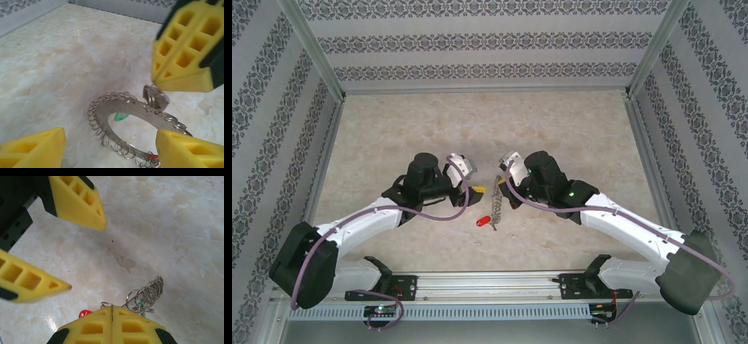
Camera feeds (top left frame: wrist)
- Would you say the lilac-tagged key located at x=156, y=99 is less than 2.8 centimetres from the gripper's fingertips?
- no
